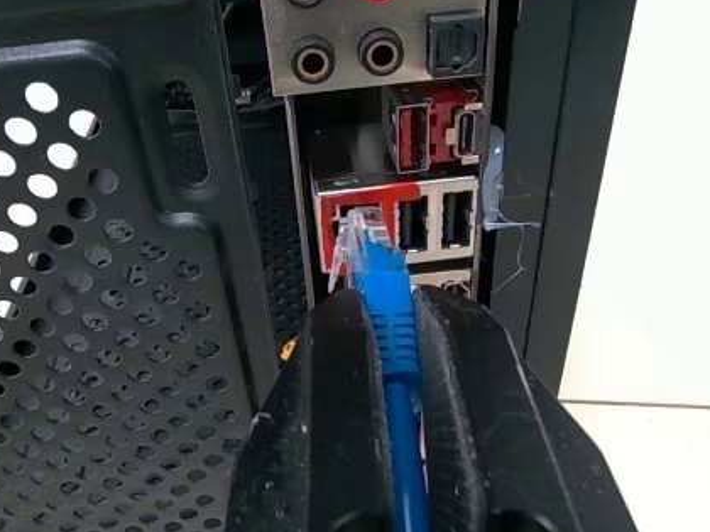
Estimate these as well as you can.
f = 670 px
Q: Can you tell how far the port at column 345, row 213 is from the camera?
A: 127 mm
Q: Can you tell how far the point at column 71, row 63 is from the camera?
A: 98 mm
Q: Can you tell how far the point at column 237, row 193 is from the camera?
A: 118 mm
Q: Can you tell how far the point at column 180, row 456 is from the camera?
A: 158 mm
